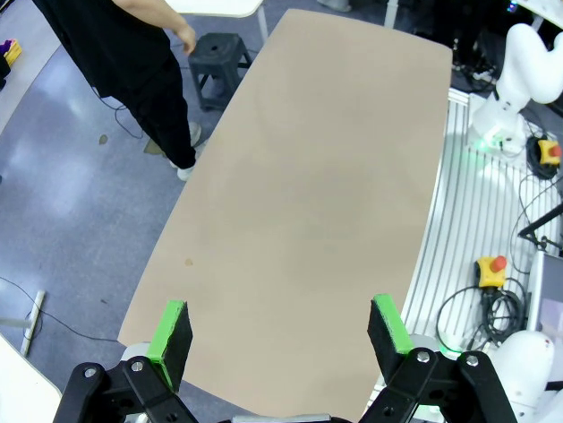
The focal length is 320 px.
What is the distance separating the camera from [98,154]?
2.005 meters

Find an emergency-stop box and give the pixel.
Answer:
(489, 269)

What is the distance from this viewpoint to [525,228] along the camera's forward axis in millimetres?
744

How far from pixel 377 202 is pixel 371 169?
0.089 meters

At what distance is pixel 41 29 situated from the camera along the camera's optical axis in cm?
292.2

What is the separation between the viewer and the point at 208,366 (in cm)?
65.8

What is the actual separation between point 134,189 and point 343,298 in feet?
5.296

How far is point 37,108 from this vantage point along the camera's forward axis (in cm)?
231.3

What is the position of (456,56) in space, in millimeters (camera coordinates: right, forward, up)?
(1225, 1861, 1082)

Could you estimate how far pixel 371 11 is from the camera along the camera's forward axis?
225.9 centimetres

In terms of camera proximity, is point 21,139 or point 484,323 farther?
point 21,139

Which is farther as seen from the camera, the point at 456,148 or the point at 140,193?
the point at 140,193

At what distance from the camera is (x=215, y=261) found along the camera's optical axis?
2.428 feet

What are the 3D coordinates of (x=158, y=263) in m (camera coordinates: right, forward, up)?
(-0.300, 0.751, -0.127)

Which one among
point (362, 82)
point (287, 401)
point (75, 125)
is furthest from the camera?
point (75, 125)

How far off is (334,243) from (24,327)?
6.635ft

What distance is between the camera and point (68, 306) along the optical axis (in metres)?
1.652

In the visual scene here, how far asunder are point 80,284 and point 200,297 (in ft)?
4.777
